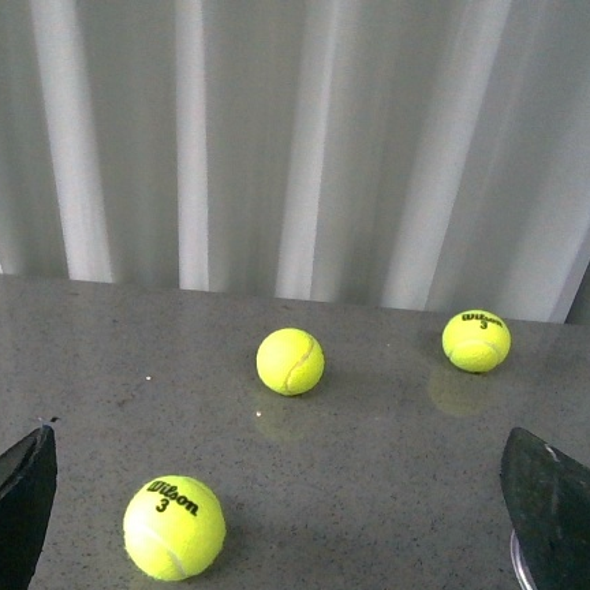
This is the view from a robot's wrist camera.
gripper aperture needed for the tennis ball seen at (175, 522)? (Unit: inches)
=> ~2.6 inches.
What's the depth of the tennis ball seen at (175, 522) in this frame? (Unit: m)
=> ~0.349 metres.
